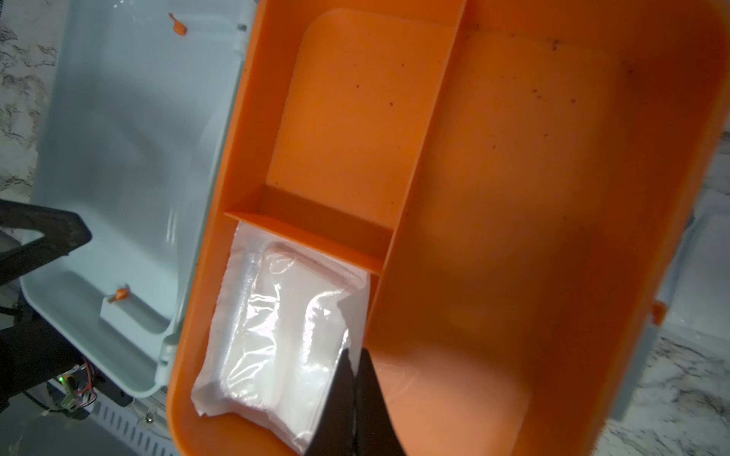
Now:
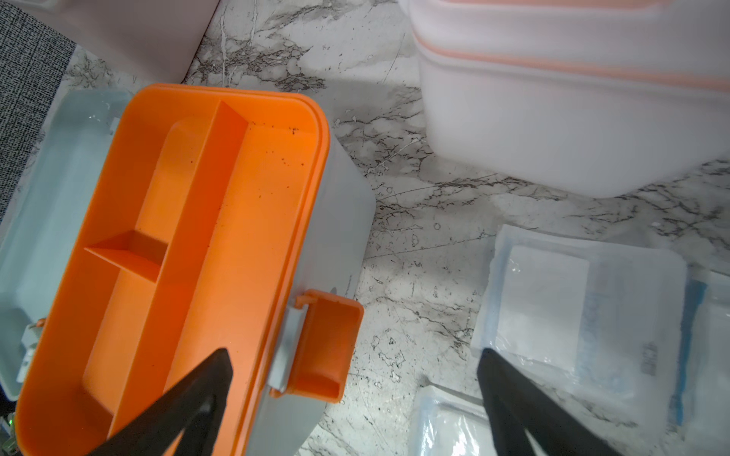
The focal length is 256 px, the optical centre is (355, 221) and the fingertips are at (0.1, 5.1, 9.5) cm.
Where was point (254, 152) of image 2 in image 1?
[479, 76]
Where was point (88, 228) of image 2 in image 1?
[225, 184]
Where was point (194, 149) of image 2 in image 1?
[359, 67]
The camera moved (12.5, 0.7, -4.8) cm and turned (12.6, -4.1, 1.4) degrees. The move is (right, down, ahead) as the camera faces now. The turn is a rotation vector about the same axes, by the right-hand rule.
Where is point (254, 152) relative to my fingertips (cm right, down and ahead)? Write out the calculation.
In image 1: (479, 76)
Lens distortion: small
Corrected for the turn = (479, 76) rotated by (-12.6, 4.1, -1.4) degrees = (487, 137)
Parallax in x = 487 - 254 = 233 px
Pixels from centre = 487 - 355 = 132 px
Depth = (focal length * move right - pixels from centre * move ahead) / parallax = (256 * 12.5 - 132 * (-4.8)) / 233 = (3200 - (-633.6)) / 233 = 3833.6 / 233 = 16.5 cm
Right of the camera ≈ -6.5 cm
Down from the camera ≈ -4.1 cm
Offset = (right, down, depth) - fingertips = (-6.5, -4.1, 16.5) - (0.1, 5.1, 9.5) = (-6.6, -9.2, 7.0) cm
Would closing now pinch that exact spot? no
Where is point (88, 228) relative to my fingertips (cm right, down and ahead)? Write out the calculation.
In image 1: (225, 184)
Lens distortion: small
Corrected for the turn = (225, 184) rotated by (-12.6, 4.1, -1.4) degrees = (248, 244)
Parallax in x = 248 - 88 = 160 px
Pixels from centre = 248 - 355 = -107 px
Depth = (focal length * move right - pixels from centre * move ahead) / parallax = (256 * 12.5 - (-107) * (-4.8)) / 160 = (3200 - 513.6) / 160 = 2686.4 / 160 = 16.8 cm
Right of the camera = (x - centre x) * depth / focal length = (88 - 355) * 16.8 / 256 = -17.5 cm
Down from the camera = (y - centre y) * depth / focal length = (228 - 221) * 16.8 / 256 = 0.5 cm
Offset = (right, down, depth) - fingertips = (-17.5, 0.5, 16.8) - (0.1, 5.1, 9.5) = (-17.6, -4.6, 7.3) cm
Would closing now pinch that exact spot? no
